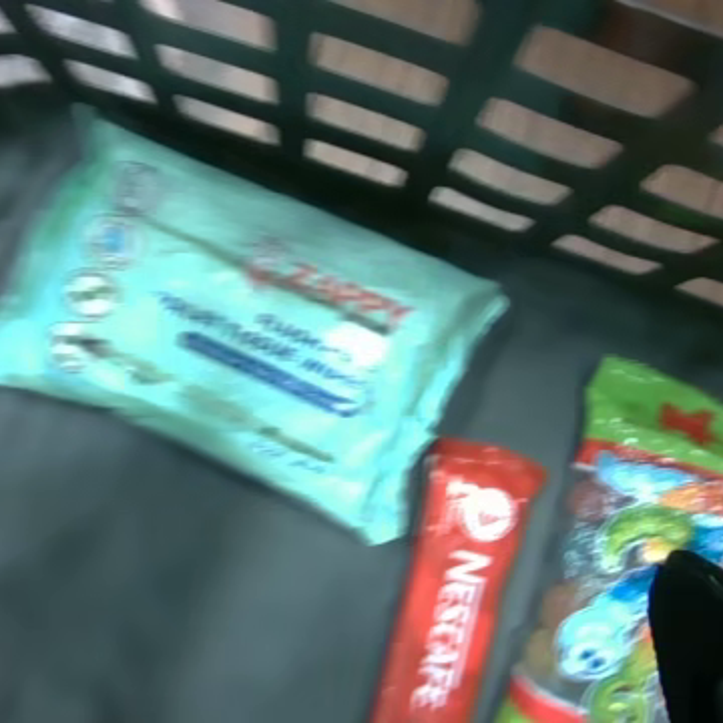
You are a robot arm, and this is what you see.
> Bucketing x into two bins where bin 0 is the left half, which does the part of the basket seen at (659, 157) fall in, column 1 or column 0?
Column 1.
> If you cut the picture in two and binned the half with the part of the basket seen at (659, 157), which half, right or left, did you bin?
Right.
